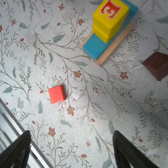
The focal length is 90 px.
> Still short of the red cube at pixel [57, 94] after the jaws advance 0.073m straight ahead? (yes/no)
yes
> Align with the red cube at pixel [57, 94]: left or right?
left
